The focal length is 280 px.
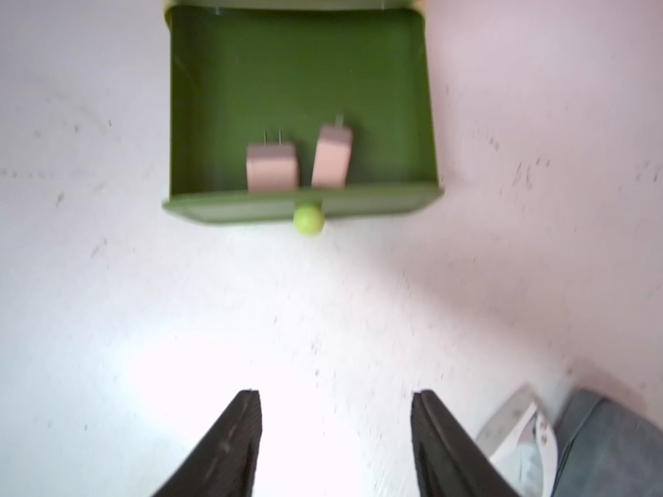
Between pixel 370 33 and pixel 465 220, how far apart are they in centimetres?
18.6

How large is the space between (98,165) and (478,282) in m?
0.353

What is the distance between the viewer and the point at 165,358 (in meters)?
0.238

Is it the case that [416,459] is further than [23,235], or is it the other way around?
[23,235]

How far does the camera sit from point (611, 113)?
26.3 centimetres

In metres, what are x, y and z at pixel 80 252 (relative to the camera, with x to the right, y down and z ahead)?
(-0.215, 0.003, 0.248)

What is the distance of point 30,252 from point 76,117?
0.119 meters

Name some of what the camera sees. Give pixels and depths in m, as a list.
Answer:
- round light-green knob (308, 219): 0.206 m

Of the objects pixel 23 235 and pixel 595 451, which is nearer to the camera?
pixel 595 451

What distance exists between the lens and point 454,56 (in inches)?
10.67

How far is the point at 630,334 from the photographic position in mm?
237

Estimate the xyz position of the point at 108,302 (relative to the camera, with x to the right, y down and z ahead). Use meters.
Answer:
(-0.188, 0.042, 0.243)

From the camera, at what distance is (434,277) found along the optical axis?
24.4cm

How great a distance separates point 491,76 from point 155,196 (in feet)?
1.098

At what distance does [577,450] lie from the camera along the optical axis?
0.675 ft

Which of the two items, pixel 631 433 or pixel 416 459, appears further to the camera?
pixel 631 433

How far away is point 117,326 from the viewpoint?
24.1 centimetres

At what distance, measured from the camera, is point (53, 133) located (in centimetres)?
26.1
